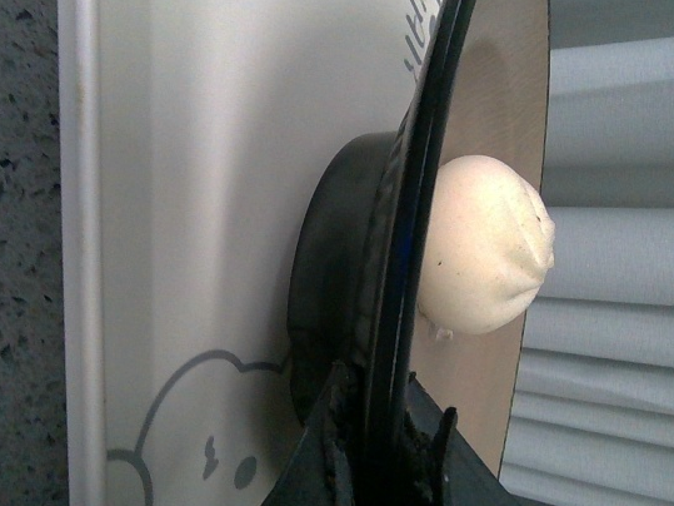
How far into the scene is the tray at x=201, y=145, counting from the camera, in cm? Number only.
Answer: 11.7
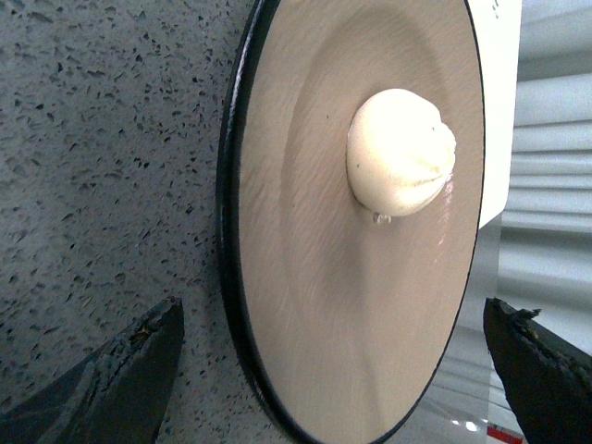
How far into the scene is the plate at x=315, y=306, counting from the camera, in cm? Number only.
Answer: 15.0
